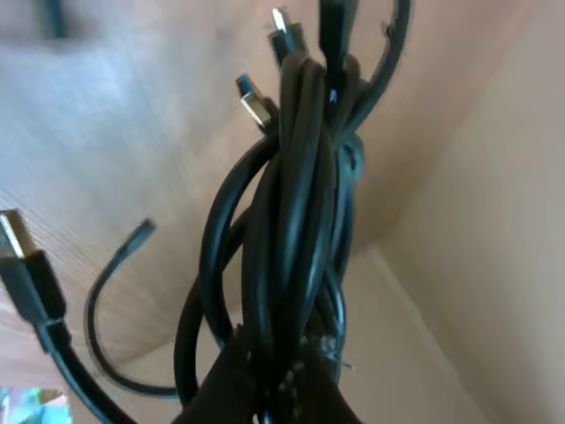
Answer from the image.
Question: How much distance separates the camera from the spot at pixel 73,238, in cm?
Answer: Depth: 35.5cm.

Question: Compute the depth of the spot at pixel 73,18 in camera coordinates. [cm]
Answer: Somewhere near 19.5cm.

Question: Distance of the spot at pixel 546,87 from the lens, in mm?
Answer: I'd say 417mm.

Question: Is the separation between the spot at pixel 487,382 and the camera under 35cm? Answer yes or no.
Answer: No.

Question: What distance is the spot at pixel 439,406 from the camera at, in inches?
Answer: It's about 32.4in away.

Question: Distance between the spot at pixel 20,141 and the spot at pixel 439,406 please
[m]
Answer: Looks like 0.901m.

